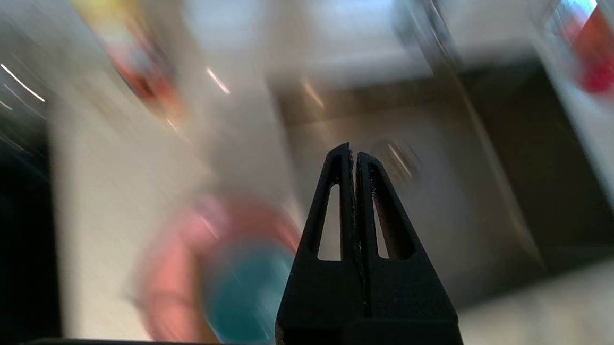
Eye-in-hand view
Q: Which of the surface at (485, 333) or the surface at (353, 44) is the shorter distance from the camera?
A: the surface at (485, 333)
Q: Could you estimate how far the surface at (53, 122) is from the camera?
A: 0.453 m
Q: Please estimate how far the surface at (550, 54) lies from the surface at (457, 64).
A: 0.188 m
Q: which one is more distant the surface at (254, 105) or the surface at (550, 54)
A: the surface at (550, 54)
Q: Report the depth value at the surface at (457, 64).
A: 0.588 m
